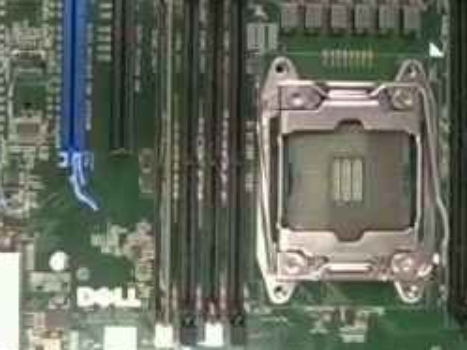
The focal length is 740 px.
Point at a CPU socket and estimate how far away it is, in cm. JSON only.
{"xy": [349, 206], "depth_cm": 31.3}
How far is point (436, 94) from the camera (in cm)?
31.8
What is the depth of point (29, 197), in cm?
31.2
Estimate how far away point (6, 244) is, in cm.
31.1
